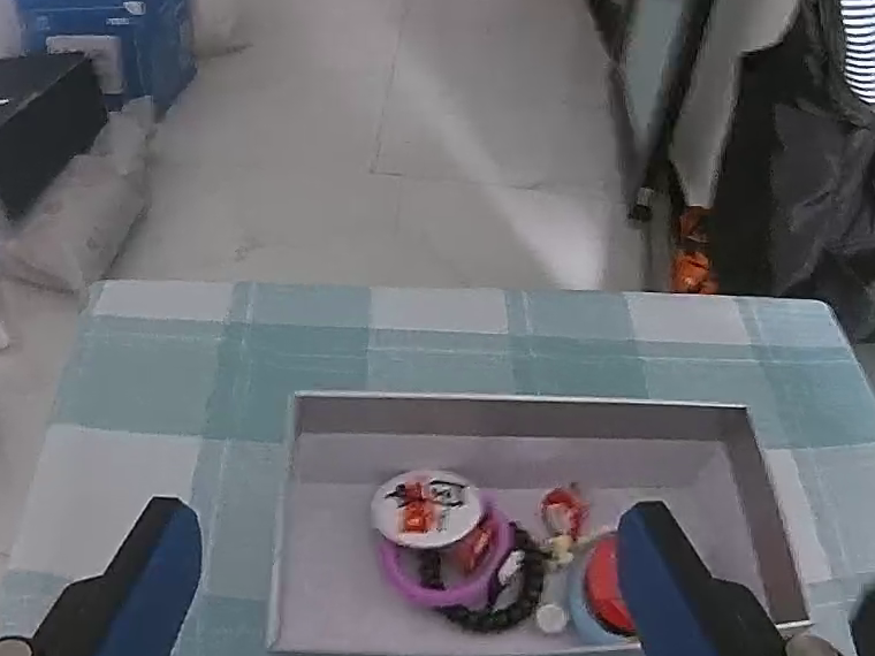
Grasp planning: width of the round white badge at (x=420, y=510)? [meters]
~0.042 meters
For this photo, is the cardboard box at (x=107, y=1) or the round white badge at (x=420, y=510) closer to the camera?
The round white badge
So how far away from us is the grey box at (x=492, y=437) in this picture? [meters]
~0.271 meters
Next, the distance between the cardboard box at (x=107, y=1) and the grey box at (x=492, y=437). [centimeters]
~118.9 centimeters
